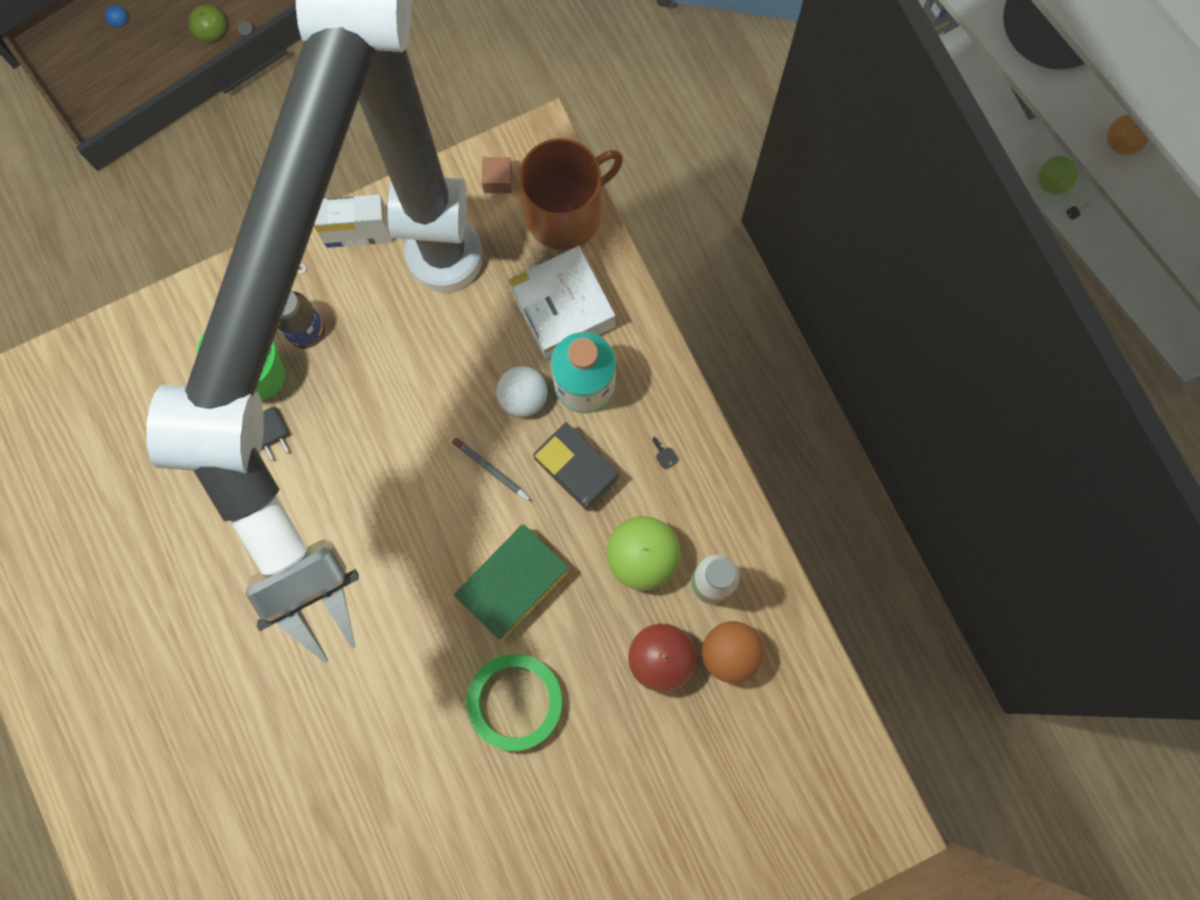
Prompt: Along the viewing direction, how far away is the box at (353, 221)? Roughly is fine. Answer in a sentence.
Response: The box at (353, 221) sits 5 feet from the camera.

Prompt: Along the viewing direction, how far away is the bottle at (714, 579)? Roughly is fine. Answer in a sentence.
Response: The bottle at (714, 579) sits 5 feet from the camera.

Prompt: Along the viewing direction, how far away is the key at (665, 455)? Roughly is fine. Answer in a sentence.
Response: The key at (665, 455) sits 5 feet from the camera.

